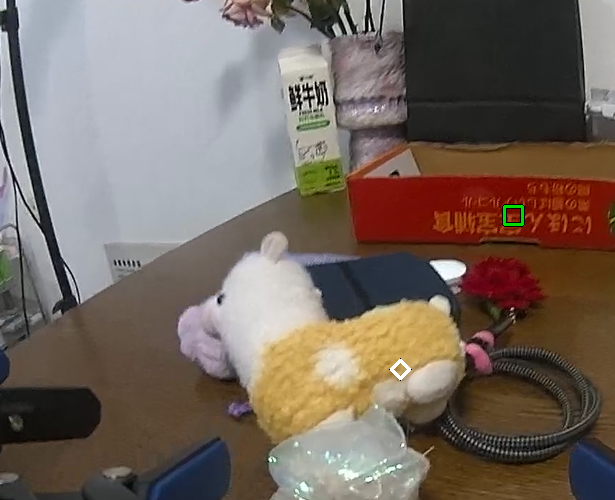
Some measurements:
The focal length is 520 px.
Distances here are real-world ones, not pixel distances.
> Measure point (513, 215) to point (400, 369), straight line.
296 mm
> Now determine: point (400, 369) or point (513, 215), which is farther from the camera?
point (513, 215)
